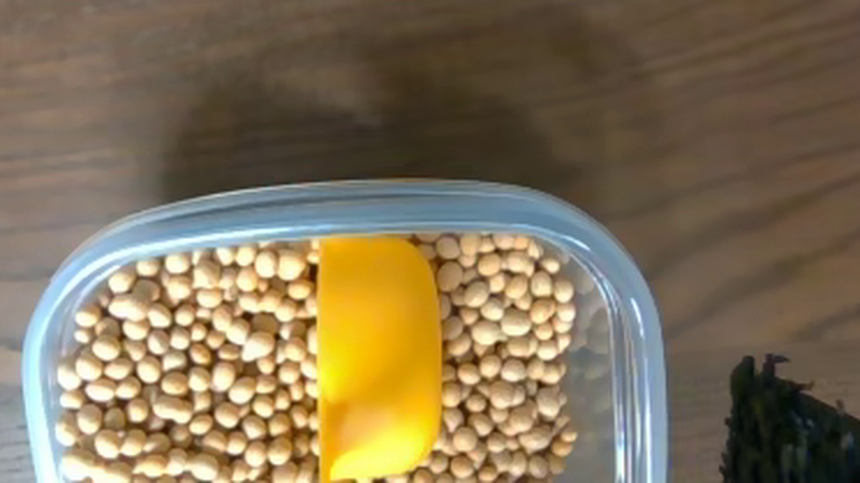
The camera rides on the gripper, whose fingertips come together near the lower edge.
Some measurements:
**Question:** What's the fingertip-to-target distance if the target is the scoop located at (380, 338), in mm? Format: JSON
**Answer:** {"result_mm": 101}

